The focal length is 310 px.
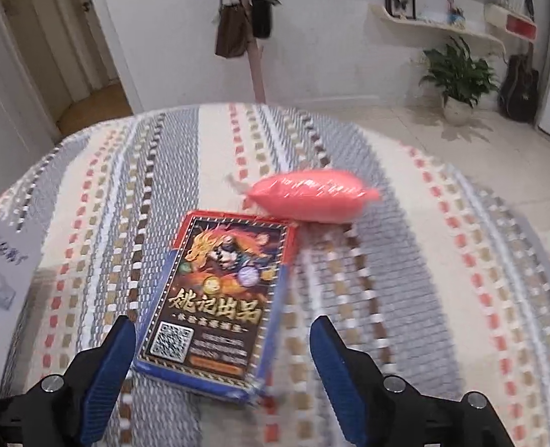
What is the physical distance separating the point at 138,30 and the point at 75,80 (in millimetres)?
1740

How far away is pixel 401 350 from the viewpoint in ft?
0.42

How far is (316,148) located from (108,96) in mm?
2805

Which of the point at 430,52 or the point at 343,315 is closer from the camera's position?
the point at 343,315

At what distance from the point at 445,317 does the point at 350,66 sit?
5.686ft

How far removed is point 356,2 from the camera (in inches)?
50.35

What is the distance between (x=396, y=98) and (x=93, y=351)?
2.00 meters

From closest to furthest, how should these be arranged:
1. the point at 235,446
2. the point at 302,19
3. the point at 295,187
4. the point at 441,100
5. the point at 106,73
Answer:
the point at 235,446, the point at 295,187, the point at 302,19, the point at 441,100, the point at 106,73

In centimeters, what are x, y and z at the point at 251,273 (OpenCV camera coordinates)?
(-1.0, 2.2, 13.5)

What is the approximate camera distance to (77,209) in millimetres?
198

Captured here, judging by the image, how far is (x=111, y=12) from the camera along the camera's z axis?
1117 mm

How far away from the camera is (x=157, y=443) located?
104mm

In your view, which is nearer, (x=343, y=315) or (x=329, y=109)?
(x=343, y=315)

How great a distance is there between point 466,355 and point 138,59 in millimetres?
1723

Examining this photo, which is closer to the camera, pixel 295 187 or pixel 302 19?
pixel 295 187

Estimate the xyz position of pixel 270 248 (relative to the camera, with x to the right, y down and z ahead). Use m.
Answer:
(-0.002, 0.011, 0.143)

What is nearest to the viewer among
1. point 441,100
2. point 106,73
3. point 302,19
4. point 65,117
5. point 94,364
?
point 94,364

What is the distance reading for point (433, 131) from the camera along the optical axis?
5.115 feet

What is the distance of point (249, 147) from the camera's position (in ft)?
0.72

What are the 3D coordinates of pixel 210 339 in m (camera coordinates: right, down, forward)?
(-0.025, 0.047, 0.117)

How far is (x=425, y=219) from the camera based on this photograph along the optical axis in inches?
6.82

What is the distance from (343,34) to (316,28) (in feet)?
0.49

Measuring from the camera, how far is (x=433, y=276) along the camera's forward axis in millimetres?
151
